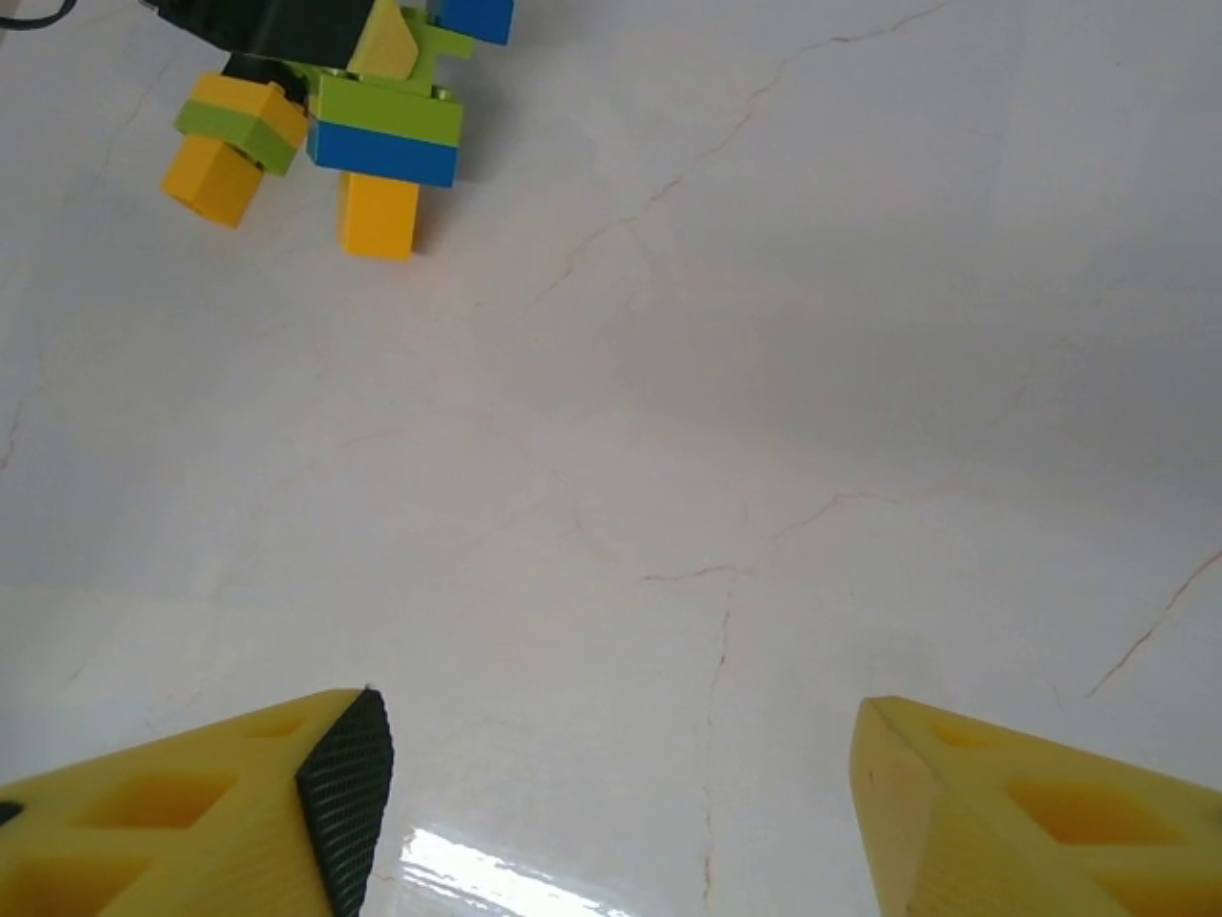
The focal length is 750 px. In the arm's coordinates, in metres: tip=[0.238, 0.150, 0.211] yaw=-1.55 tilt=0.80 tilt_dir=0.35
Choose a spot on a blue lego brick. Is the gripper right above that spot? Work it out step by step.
Blue lego brick: at (346, 148)
Going straight down, the gripper lands at: (790, 694)
Offset right in the image ≈ -0.169 m
Offset up in the image ≈ 0.229 m
Image right, in the arm's axes = (cos(yaw), sin(yaw)) = (cos(-1.55), sin(-1.55)) = (0.021, -1.000)
Image up, in the arm's axes = (-sin(yaw), cos(yaw)) = (1.000, 0.021)
Move = offset right × image right + offset up × image up = -0.169 × (0.021, -1.000) + 0.229 × (1.000, 0.021) = (0.225, 0.174) m
New position = tip + move = (0.238, 0.150) + (0.225, 0.174) = (0.463, 0.324) m
Distance to move = √(0.225² + 0.174²) = 0.284 m
Lined up (within 0.02 m)? 0.284 ≥ 0.02, so no
